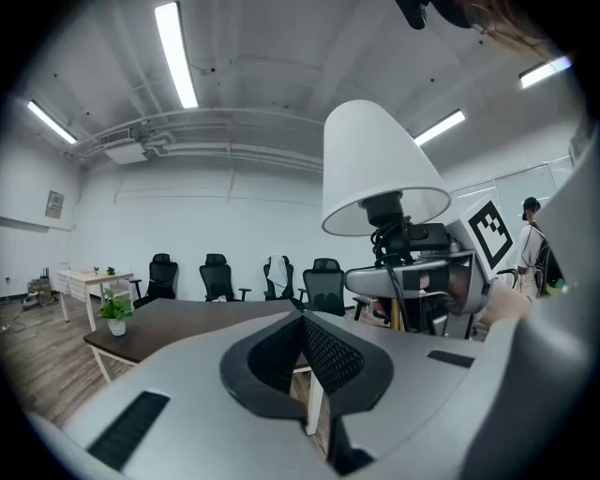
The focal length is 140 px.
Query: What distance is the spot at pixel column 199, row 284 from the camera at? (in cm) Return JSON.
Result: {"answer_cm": 200.6}
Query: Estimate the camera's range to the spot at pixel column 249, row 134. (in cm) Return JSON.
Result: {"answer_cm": 206.4}
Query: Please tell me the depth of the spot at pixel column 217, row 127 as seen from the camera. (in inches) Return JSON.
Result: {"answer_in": 68.6}
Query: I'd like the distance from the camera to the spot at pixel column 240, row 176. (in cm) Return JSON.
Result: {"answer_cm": 237.8}
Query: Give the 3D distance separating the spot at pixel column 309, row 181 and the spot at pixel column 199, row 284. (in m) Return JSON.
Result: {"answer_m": 2.785}
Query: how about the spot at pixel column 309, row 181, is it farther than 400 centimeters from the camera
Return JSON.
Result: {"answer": false}
